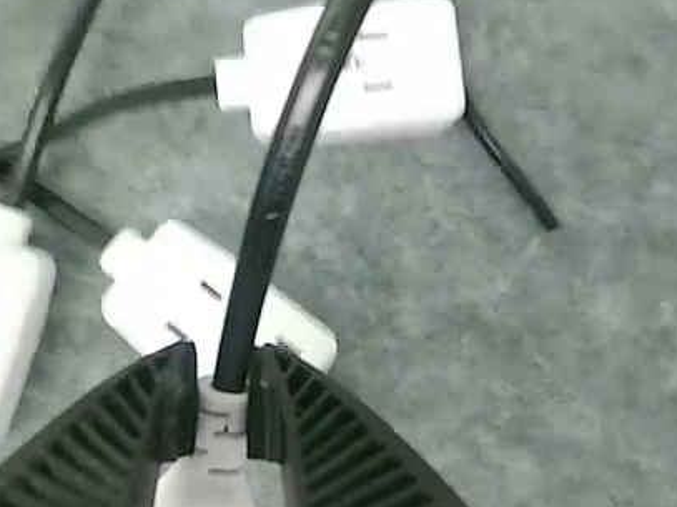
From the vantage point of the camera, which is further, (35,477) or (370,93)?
(370,93)

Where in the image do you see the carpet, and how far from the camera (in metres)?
(592,346), 0.197 metres

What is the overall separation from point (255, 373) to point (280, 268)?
6.4 centimetres

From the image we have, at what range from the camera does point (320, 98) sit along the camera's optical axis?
10.9 cm

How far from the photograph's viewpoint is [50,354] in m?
0.179

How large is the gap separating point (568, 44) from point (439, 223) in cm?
5.9

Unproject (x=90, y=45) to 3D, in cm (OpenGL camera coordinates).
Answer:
(-6.3, 5.3, -18.6)

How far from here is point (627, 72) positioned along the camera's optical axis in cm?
20.3

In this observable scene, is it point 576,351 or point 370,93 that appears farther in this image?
point 576,351

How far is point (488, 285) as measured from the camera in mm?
195

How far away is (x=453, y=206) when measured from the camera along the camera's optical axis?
0.640ft

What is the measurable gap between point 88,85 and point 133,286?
0.056 m

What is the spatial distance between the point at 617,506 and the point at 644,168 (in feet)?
0.282

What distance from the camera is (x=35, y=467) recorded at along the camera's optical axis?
9.4cm

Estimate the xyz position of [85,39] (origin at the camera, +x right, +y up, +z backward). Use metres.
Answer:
(-0.064, 0.054, -0.186)

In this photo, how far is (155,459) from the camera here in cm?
10.5

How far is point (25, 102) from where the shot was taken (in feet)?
0.598

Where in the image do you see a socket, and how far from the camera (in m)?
(182, 283), 0.166 m

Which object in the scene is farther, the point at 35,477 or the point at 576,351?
the point at 576,351
